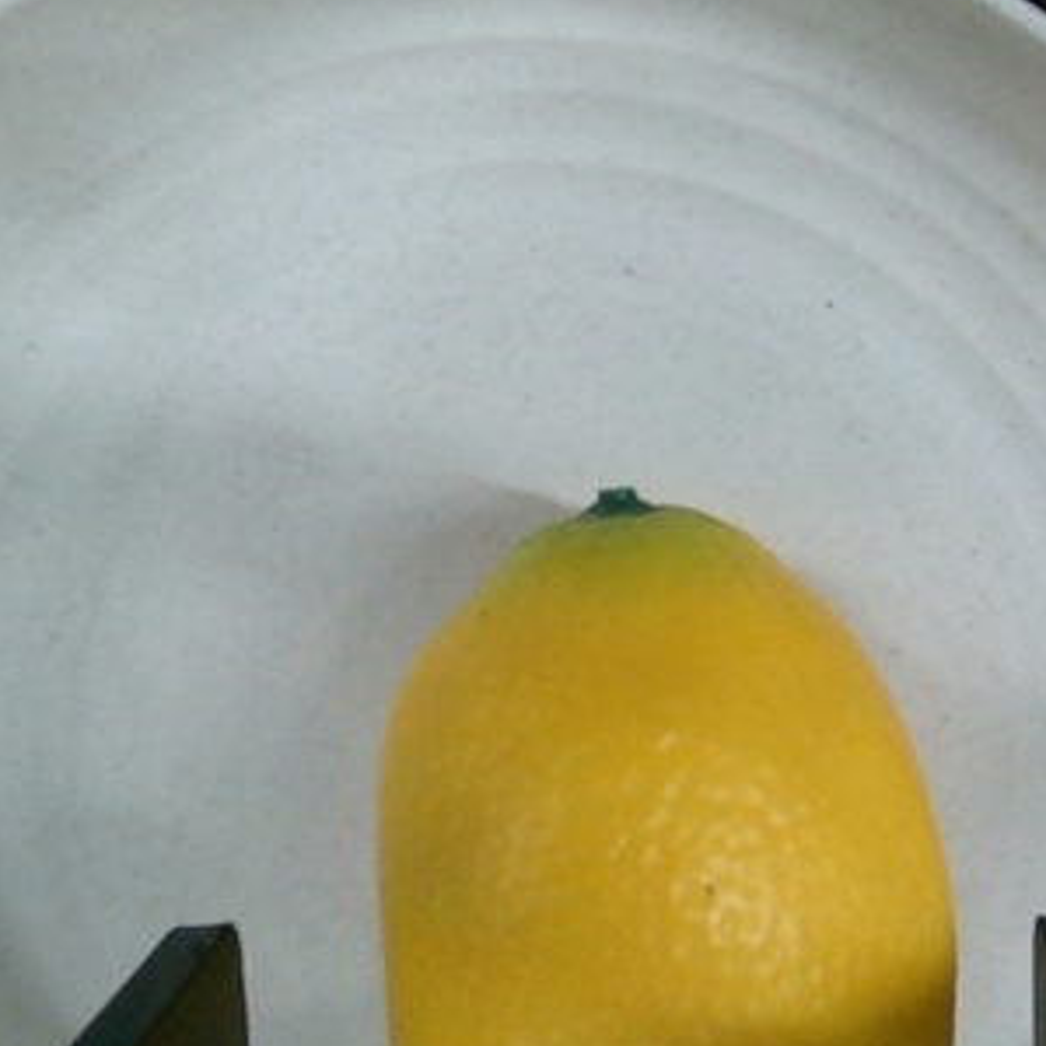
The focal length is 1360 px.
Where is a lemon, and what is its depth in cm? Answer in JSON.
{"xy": [666, 869], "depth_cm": 12.9}
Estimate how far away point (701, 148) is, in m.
0.173
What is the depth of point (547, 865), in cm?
13.0
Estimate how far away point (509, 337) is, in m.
0.179
